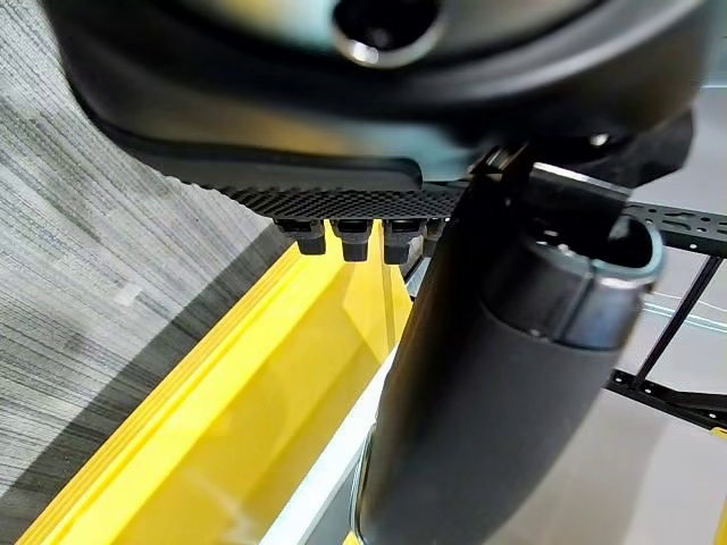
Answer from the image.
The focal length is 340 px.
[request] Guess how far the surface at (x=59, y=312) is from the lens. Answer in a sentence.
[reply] It's about 54.3 cm away.
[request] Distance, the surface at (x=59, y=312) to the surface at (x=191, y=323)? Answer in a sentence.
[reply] That's roughly 20.9 cm.
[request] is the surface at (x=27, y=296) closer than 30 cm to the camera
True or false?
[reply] false
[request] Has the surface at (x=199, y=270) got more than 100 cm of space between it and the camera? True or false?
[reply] false
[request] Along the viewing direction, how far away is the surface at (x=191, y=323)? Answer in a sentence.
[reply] That's 71.2 cm.
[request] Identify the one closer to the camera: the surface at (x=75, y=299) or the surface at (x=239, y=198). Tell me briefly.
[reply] The surface at (x=239, y=198), it seems.
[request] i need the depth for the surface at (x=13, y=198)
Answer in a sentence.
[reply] It's 45.8 cm away.
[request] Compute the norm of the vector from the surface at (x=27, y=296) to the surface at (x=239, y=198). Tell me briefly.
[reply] Best guess: 64.5 cm.
